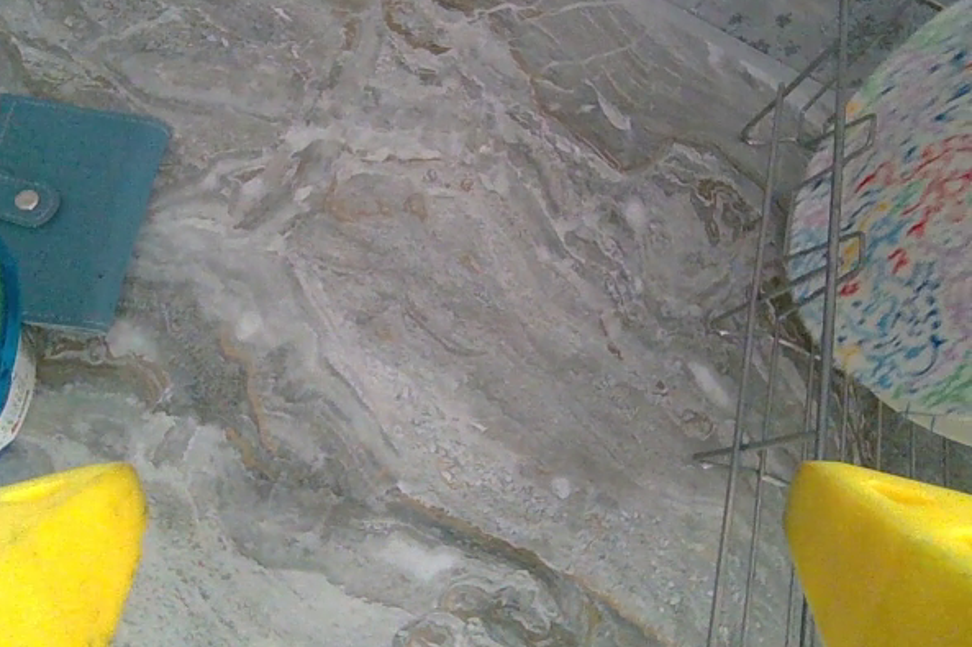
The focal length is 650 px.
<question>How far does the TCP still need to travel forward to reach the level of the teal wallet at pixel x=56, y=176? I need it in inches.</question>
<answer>About 8.1 inches.</answer>
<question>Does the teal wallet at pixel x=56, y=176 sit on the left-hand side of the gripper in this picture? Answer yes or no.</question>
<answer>Yes.</answer>
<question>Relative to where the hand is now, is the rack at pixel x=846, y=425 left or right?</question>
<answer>Right.</answer>
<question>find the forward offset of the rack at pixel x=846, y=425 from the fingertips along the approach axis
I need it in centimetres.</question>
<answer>About 24.8 centimetres.</answer>
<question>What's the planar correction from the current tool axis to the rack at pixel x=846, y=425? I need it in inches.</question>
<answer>9.5 inches right, then 7.6 inches down.</answer>
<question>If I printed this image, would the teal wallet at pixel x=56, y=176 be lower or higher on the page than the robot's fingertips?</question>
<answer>Higher.</answer>
